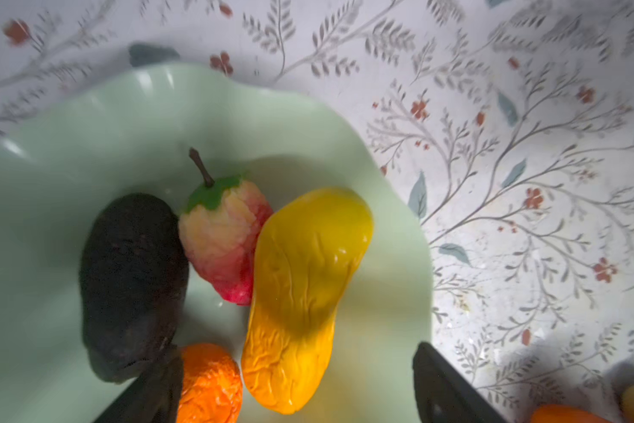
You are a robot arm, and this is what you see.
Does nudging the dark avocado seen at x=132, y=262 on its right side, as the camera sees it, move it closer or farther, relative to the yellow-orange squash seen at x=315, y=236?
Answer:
farther
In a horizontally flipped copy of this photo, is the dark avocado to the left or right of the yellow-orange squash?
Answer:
right
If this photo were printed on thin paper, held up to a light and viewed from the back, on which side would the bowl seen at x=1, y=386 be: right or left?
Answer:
right
